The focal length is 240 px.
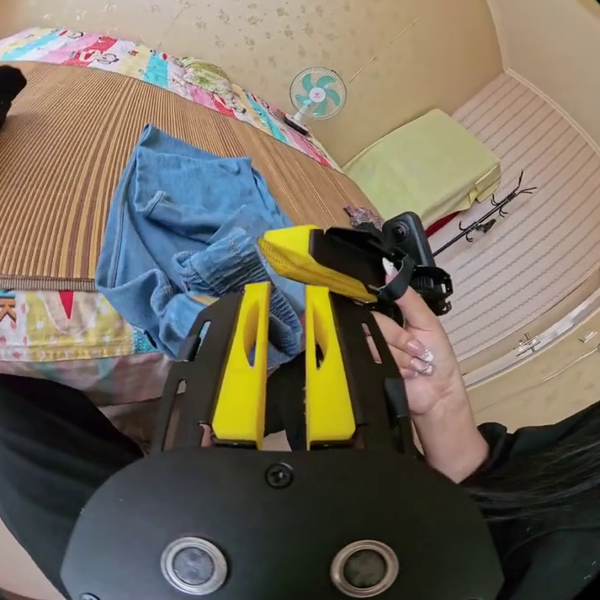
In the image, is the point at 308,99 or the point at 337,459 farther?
the point at 308,99

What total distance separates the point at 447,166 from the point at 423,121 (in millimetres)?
556

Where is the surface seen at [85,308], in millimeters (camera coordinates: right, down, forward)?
(-247, 12, 206)

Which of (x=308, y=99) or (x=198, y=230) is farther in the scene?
(x=308, y=99)

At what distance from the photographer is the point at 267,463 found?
0.05 meters

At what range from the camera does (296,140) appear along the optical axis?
1196mm

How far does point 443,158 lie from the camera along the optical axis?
165.4 centimetres

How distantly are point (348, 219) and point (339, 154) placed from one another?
4.578ft

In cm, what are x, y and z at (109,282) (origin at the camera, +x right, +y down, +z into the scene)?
(-22.6, -1.9, 22.7)

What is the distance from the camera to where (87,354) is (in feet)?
0.66

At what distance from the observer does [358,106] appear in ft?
5.05

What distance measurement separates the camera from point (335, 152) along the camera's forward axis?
1.91 metres

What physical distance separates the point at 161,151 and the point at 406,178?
203.8 cm

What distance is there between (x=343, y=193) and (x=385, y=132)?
1397 mm

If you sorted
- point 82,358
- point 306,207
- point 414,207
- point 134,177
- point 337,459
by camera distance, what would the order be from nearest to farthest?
point 337,459
point 82,358
point 134,177
point 306,207
point 414,207

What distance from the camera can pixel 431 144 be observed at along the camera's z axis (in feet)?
5.56

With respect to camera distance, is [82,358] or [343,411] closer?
[343,411]

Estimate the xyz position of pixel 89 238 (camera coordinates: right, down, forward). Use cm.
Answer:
(-27.8, -7.9, 23.1)

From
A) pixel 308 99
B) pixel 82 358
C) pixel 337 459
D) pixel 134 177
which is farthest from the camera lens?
pixel 308 99

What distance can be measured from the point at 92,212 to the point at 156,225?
0.10 meters

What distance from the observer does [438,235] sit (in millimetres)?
1979

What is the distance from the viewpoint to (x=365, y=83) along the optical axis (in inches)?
53.57

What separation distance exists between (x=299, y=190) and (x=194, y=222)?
1.805ft
